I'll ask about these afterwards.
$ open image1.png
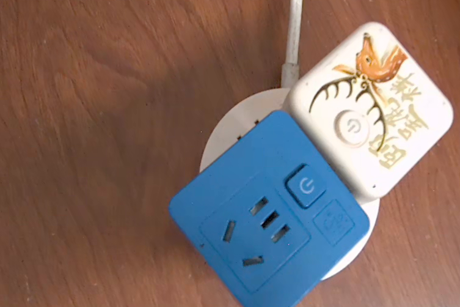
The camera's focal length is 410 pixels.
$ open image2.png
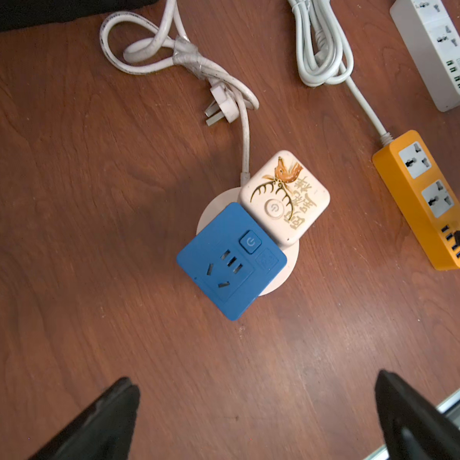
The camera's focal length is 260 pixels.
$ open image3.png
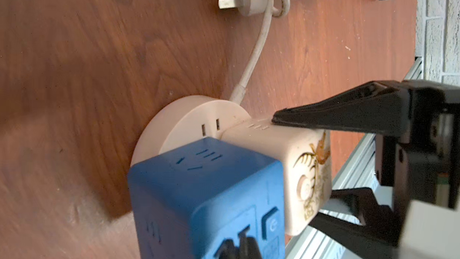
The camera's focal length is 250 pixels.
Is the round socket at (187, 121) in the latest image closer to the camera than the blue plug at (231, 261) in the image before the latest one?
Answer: Yes
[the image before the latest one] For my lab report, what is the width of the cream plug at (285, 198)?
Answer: Around 2.2 in
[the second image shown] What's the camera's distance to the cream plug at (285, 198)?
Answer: Around 7.7 in
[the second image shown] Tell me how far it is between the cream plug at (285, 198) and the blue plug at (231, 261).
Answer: Around 2.4 in
